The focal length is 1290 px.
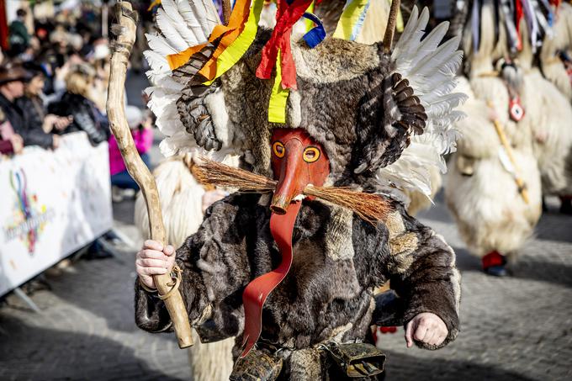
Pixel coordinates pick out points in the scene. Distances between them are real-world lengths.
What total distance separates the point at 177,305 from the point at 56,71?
16.3 meters

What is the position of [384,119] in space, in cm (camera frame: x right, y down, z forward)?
(31, -22, 405)

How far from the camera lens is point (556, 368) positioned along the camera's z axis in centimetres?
793

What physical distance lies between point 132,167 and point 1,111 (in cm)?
832

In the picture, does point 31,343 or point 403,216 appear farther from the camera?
point 31,343

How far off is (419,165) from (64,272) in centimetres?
877

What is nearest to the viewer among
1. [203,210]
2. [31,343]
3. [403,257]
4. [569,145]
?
[403,257]

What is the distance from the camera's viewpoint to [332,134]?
13.9 feet

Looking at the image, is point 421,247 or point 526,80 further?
point 526,80

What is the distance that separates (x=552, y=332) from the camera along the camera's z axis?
8.99 m

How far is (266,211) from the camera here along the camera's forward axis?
443 centimetres

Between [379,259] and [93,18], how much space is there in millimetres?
52772

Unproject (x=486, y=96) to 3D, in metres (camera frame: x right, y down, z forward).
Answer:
(1.63, -0.77, 10.48)

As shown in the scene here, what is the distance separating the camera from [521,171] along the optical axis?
35.1 feet

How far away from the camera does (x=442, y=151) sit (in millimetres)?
4324

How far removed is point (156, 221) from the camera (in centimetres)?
375

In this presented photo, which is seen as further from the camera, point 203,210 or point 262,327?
point 203,210

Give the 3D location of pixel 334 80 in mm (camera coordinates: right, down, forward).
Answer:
(156, -355, 4148)

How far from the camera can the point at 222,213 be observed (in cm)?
453

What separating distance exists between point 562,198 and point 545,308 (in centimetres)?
569

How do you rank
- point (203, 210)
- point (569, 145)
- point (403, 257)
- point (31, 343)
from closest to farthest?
point (403, 257) → point (203, 210) → point (31, 343) → point (569, 145)

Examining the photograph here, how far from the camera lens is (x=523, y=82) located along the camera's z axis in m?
10.6

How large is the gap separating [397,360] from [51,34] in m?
24.2
